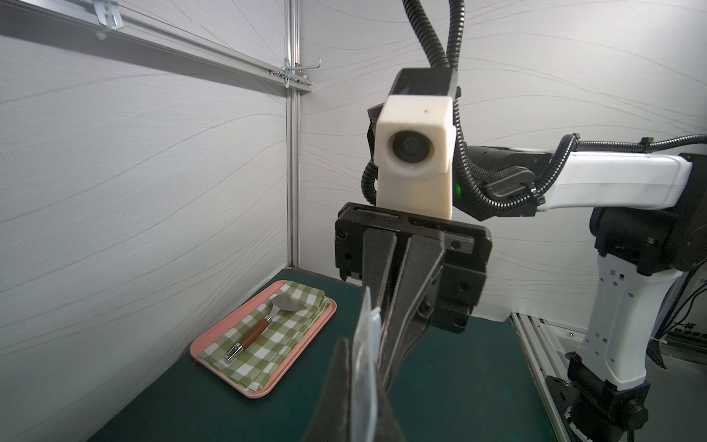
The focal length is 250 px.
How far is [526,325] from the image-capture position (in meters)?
0.687

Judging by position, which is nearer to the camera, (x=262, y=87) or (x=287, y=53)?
(x=262, y=87)

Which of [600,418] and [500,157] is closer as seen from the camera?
[500,157]

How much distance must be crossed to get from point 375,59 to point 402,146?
0.668m

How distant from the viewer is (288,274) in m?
0.850

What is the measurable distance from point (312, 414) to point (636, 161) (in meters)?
0.557

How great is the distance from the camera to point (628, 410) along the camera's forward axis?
37.3 centimetres

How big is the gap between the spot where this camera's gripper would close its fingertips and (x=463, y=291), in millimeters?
93

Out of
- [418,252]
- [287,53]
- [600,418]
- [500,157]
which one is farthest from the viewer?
[287,53]

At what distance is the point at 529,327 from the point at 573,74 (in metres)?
0.594

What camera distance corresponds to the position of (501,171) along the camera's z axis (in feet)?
0.714

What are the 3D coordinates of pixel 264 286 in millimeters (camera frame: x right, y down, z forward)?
(-265, 215, 775)

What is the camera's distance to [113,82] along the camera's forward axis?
0.355 meters

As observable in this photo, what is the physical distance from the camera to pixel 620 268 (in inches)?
13.35

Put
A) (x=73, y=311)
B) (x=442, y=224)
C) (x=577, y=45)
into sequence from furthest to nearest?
(x=577, y=45)
(x=73, y=311)
(x=442, y=224)

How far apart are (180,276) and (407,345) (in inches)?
21.35

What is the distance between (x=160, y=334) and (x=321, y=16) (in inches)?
32.54

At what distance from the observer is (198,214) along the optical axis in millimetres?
533

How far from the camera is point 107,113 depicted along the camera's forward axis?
1.168 ft

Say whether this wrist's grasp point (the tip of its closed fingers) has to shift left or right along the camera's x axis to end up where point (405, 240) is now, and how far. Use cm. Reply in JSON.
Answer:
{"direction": "right", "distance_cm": 3.3}

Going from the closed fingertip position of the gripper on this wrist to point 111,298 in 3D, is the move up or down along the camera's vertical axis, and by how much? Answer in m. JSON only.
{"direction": "down", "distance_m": 0.080}

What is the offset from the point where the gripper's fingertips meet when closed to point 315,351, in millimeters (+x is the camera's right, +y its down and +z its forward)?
(-77, 244, 467)

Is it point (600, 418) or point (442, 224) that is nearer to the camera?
point (442, 224)

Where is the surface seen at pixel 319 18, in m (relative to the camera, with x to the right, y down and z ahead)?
(-0.086, -0.514, 0.700)

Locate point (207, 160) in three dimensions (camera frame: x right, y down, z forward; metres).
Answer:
(-0.303, -0.105, 0.529)

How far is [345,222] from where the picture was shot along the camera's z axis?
0.163m

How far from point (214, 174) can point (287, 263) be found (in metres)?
0.464
